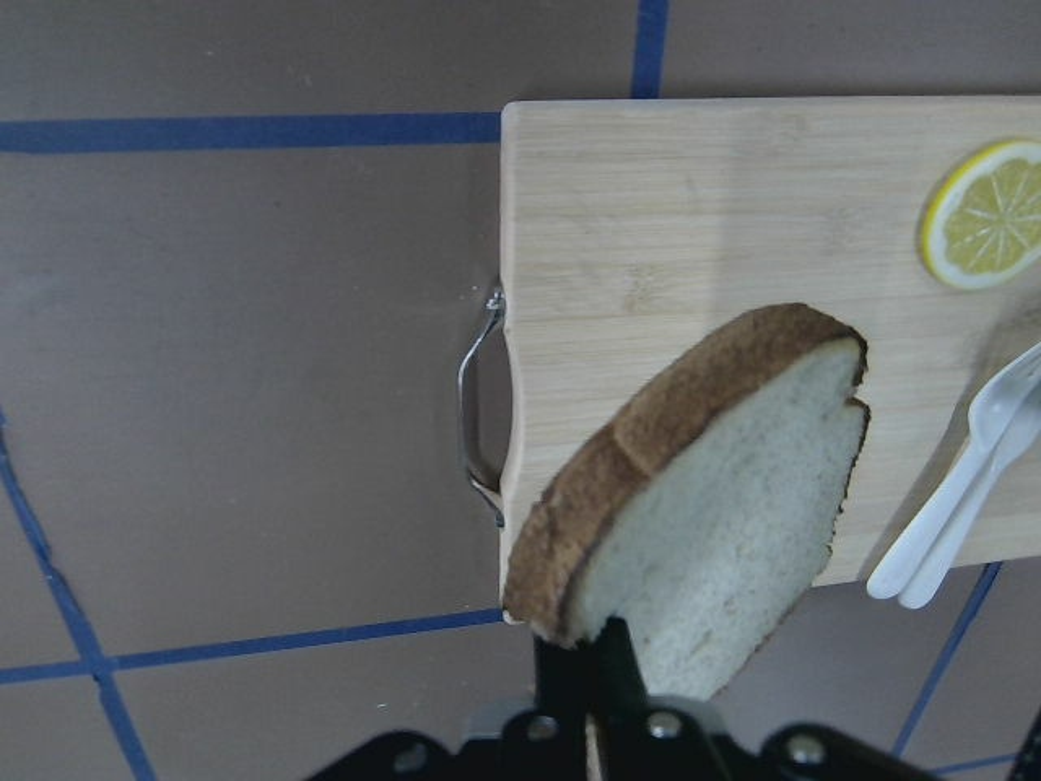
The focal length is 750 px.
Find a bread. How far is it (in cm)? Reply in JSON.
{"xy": [685, 524], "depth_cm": 16.6}
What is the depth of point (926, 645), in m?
0.464
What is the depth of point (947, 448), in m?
0.351
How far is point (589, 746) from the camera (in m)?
0.116
